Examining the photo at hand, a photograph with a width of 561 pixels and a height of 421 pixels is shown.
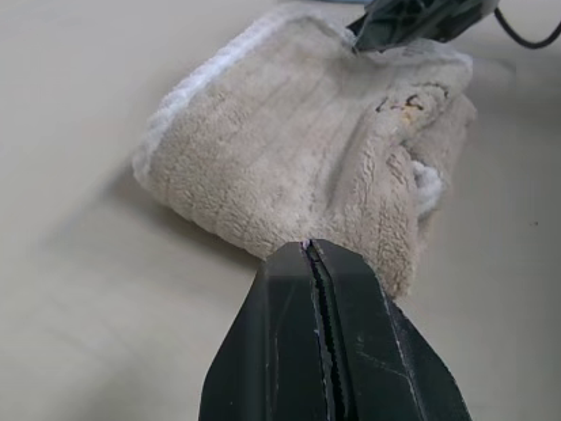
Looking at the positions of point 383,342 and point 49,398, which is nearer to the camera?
point 383,342

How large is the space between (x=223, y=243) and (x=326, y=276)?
113 millimetres

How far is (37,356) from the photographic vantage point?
5.70 inches

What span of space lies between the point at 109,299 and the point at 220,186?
0.170 ft

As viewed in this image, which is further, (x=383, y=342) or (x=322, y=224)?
(x=322, y=224)

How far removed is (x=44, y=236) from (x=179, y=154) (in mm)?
56

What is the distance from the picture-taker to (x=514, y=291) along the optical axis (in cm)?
18.0

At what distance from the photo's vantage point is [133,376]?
14.0 cm

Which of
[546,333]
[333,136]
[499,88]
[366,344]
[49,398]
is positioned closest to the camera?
[366,344]

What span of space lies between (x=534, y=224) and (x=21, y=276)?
187 mm

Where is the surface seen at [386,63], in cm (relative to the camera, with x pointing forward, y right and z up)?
(26.2, 5.1, 7.1)

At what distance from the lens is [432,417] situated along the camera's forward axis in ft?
0.200

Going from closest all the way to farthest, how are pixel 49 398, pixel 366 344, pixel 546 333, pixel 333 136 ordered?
1. pixel 366 344
2. pixel 49 398
3. pixel 546 333
4. pixel 333 136

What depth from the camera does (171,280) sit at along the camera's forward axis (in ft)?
0.560

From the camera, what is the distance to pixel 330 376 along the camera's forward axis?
63mm

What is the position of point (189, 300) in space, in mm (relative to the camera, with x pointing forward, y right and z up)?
(164, -28, -28)

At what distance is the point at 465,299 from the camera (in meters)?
0.175

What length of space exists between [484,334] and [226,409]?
12.4 cm

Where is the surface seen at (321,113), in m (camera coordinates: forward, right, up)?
(0.226, 0.017, 0.040)

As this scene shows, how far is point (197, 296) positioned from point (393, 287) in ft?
0.201

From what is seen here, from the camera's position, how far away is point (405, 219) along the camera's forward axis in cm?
17.7

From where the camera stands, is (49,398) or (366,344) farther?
(49,398)

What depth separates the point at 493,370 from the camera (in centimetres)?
15.5
